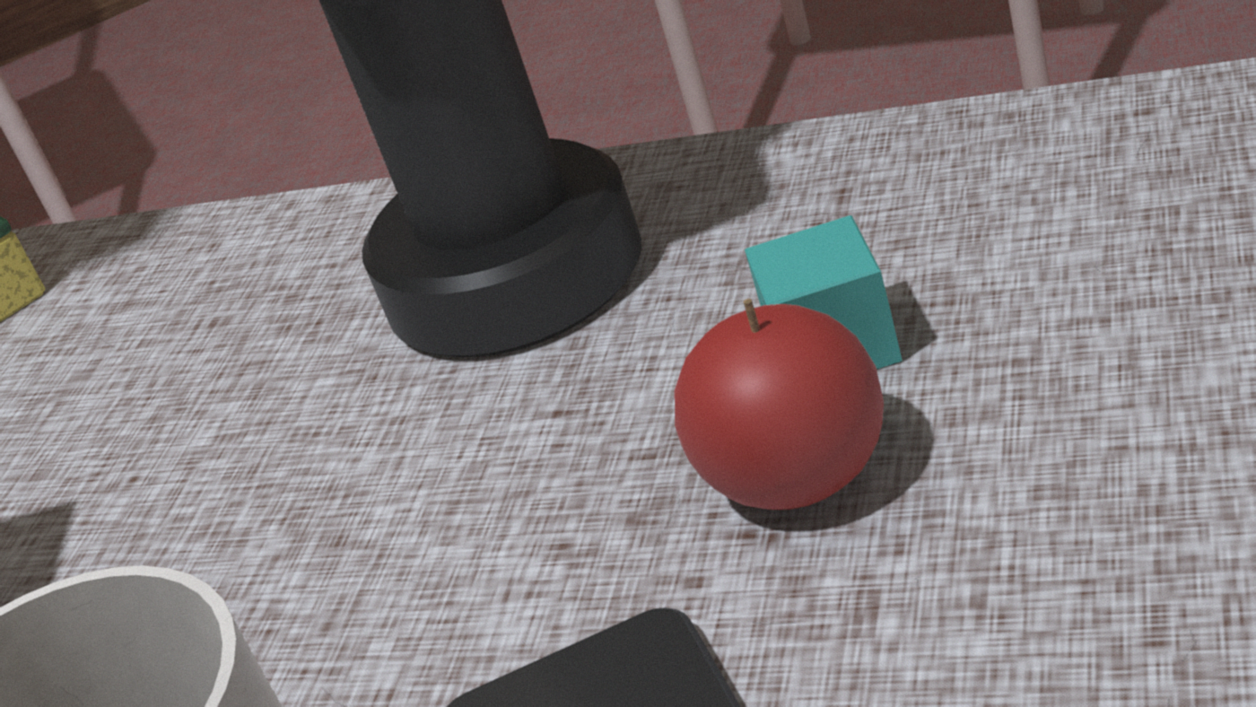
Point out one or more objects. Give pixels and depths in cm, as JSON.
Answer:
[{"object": "cube", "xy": [829, 282], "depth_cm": 54.7}]

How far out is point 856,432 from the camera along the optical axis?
496 mm

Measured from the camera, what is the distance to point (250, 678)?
383 millimetres

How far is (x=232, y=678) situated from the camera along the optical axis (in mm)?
373

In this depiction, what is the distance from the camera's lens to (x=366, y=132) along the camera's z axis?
8.210 ft

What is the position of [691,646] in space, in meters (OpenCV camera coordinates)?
(0.017, 0.079, 0.476)

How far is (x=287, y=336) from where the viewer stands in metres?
0.685

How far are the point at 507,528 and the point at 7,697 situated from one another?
174 mm

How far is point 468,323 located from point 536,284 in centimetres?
2.8

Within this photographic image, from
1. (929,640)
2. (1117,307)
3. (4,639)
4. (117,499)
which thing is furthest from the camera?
(117,499)

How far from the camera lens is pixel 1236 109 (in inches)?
24.82

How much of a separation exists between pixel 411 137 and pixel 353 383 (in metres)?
0.097

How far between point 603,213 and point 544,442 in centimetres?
9.2

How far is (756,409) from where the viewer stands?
0.488 meters

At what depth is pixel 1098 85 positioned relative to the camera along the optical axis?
669 mm

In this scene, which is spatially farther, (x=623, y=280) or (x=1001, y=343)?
(x=623, y=280)

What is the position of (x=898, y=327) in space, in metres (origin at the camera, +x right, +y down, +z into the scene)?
(0.088, -0.009, 0.581)

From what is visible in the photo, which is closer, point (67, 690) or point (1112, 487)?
point (67, 690)
